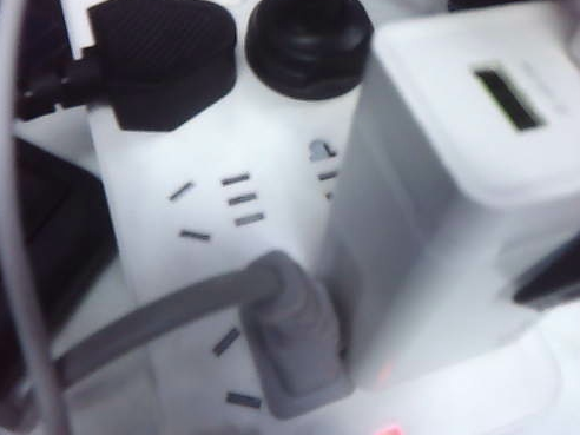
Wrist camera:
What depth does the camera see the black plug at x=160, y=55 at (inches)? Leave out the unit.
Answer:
5.5
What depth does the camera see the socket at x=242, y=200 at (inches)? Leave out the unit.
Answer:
5.6
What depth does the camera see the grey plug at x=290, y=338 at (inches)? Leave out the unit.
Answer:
3.7
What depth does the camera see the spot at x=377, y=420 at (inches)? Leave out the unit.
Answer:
4.5
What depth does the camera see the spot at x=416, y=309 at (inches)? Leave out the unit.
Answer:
3.2
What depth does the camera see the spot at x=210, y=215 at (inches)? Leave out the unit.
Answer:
5.5
